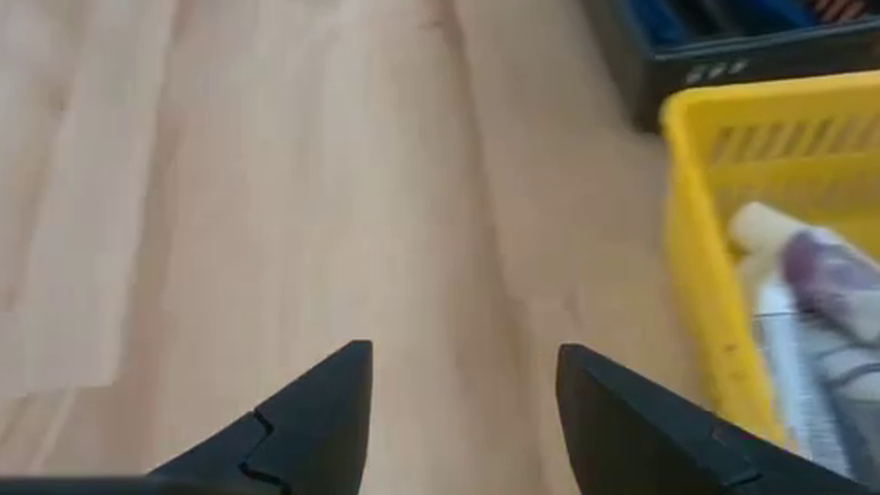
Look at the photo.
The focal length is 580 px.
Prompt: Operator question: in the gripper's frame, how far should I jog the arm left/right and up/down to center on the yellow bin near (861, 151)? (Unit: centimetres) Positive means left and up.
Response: -12.3, 2.7

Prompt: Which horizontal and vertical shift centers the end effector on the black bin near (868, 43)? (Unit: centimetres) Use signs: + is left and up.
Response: -12.8, 5.7

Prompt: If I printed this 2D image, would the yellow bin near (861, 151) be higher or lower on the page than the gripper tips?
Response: higher

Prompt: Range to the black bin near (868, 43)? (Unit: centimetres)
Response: 17.9

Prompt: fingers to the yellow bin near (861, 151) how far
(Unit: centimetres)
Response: 14.9

